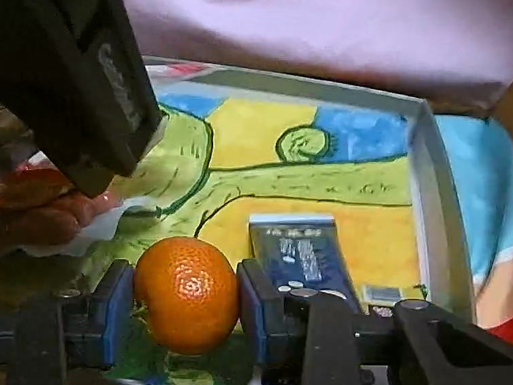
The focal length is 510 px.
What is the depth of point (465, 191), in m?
0.29
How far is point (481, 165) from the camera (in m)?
0.31
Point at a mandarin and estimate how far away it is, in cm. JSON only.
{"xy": [186, 293], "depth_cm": 12.6}
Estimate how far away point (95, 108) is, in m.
0.11
